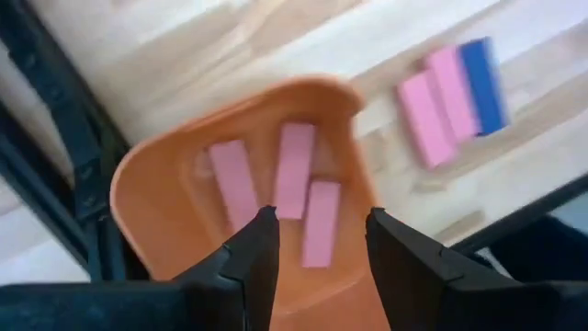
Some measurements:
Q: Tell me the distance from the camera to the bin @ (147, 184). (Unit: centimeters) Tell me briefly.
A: Depth: 17.5 cm.
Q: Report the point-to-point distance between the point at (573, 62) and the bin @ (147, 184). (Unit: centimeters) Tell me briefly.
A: Somewhere around 35.0 cm.
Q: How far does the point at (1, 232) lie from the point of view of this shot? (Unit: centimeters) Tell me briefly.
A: Close to 22.1 cm.
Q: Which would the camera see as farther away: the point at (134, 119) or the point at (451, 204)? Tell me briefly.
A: The point at (451, 204) is more distant.
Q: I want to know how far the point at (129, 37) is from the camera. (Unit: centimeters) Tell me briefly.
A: 20.1 cm, roughly.
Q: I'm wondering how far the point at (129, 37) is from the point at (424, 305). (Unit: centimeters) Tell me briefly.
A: I'd say 23.1 cm.
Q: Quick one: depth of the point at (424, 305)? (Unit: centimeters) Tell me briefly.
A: 6.6 cm from the camera.
